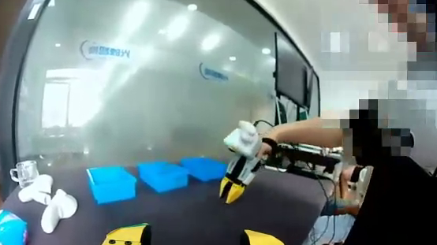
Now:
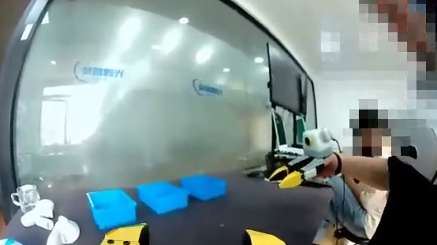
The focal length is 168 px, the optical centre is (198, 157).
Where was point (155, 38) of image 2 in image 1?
[163, 24]
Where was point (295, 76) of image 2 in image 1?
[301, 68]
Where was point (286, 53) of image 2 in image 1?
[293, 46]
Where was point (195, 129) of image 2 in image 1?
[198, 113]
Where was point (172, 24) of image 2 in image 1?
[180, 11]
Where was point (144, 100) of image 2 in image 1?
[149, 81]
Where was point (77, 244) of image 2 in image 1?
[74, 219]
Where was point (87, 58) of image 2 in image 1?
[94, 38]
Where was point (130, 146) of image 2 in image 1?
[133, 126]
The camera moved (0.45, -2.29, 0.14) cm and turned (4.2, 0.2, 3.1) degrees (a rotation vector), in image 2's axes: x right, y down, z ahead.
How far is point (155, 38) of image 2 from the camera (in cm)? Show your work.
Same point in image 1: (163, 24)
Lens distortion: too large to triangulate
Depth ≈ 70.2 cm
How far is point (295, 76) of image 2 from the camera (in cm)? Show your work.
Same point in image 1: (301, 68)
Lens distortion: too large to triangulate
Depth ≈ 96.3 cm
